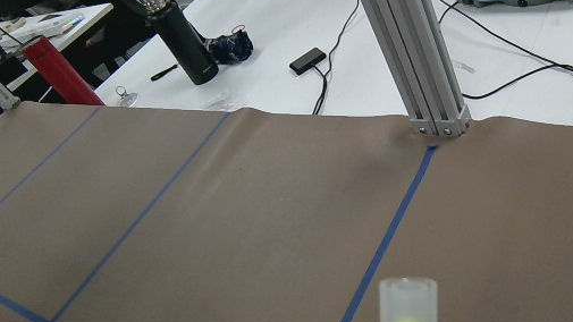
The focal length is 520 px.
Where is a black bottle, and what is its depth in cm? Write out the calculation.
Position in the image: (167, 19)
Edge pixels: (166, 42), (191, 25)
Apparent size = √((191 − 166)² + (42 − 25)²) = 30 px
Actual size ≈ 6.8 cm
Depth = focal length × actual size / apparent size = 520 × 6.8 / 30 = 117.9 cm
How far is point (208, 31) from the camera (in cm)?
147.5
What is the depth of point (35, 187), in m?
0.95
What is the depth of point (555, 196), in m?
0.51
